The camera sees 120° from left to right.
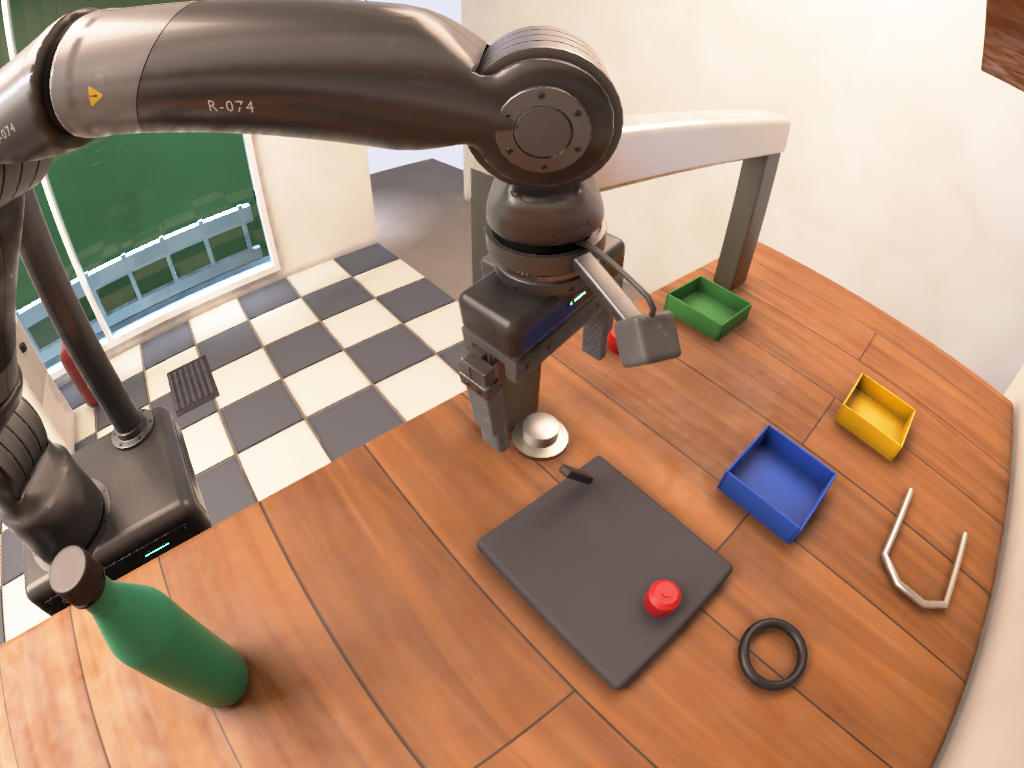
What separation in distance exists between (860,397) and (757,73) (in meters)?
1.581

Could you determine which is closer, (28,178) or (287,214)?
(28,178)

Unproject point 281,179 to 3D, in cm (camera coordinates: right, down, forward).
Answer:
(-121.4, -107.7, 223.5)

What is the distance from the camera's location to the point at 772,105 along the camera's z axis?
149.5 cm

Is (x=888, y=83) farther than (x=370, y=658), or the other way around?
(x=888, y=83)

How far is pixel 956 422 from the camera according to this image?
0.541 meters

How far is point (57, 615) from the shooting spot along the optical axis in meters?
0.312

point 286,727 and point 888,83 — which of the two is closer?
point 286,727

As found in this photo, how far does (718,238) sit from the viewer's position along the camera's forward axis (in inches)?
78.67

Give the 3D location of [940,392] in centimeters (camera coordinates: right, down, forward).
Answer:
(70.5, 1.4, 59.1)

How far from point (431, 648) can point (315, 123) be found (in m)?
0.371

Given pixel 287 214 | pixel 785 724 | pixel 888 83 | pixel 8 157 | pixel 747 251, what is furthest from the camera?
pixel 287 214

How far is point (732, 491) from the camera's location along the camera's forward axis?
45.7cm

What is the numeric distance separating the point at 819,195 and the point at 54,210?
10.727 feet

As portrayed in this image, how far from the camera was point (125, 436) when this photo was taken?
1.999ft

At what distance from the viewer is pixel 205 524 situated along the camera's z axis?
59.4cm

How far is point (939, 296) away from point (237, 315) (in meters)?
3.169

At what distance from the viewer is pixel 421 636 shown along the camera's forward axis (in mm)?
360

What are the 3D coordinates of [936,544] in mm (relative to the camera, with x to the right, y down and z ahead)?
(494, 187, 398)

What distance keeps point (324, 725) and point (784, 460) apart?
0.528 m

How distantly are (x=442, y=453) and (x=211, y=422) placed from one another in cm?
169.6

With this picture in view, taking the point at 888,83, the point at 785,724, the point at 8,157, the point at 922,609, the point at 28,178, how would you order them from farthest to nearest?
the point at 888,83, the point at 922,609, the point at 785,724, the point at 28,178, the point at 8,157

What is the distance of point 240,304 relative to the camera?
7.836 feet
